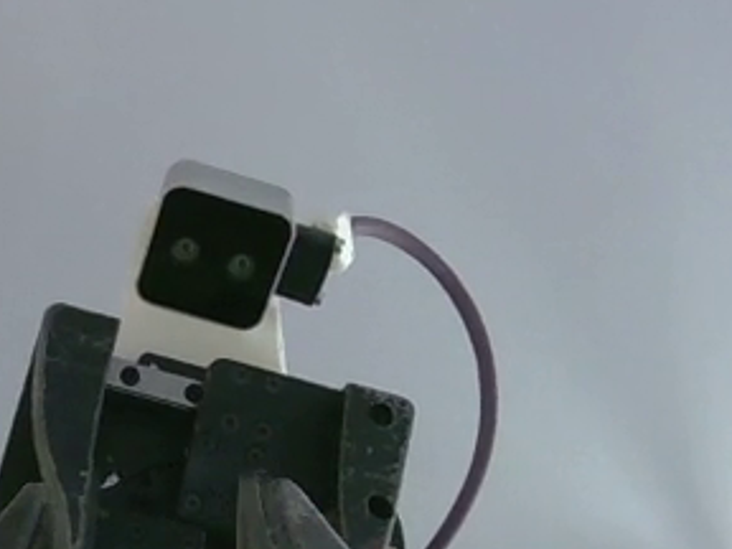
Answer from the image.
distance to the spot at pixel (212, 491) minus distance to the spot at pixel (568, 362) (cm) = -65.0
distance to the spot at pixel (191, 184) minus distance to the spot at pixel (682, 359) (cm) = -65.6
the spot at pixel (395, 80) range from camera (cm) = 81.9
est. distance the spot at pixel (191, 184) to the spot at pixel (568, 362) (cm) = 67.1
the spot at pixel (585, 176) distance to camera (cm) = 88.9
